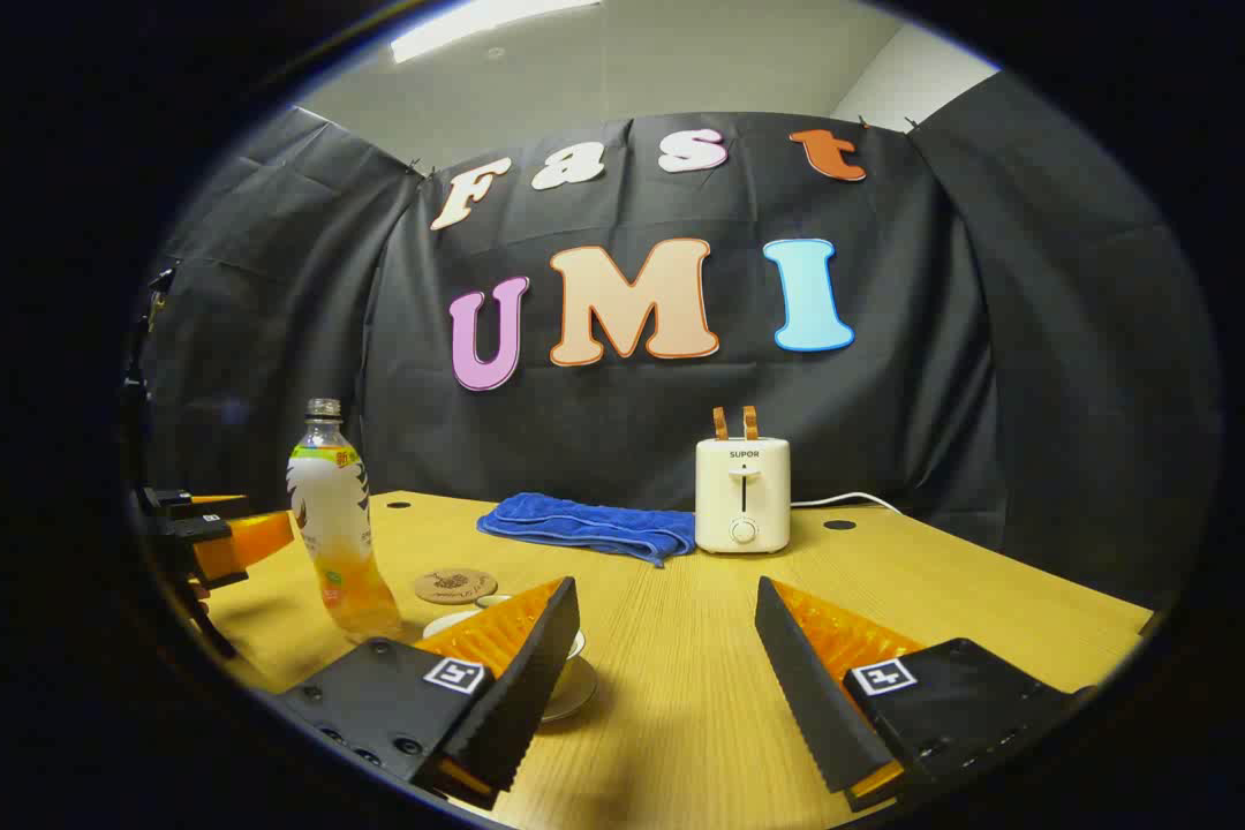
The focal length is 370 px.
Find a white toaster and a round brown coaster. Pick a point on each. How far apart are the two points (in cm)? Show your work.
White toaster: at (742, 468), depth: about 44.1 cm
Round brown coaster: at (450, 586), depth: about 30.0 cm
Gap in the image plane: about 34.4 cm
Depth gap = 44.1 - 30.0 = 14.1 cm
Distance = sqrt(gap in the image plane^2 + depth gap^2) = sqrt(34.4^2 + 14.1^2) = 37.2 cm
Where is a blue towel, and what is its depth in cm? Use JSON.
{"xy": [650, 534], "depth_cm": 47.8}
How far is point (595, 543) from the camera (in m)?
0.47
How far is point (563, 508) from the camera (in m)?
0.56
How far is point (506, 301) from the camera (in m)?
0.84
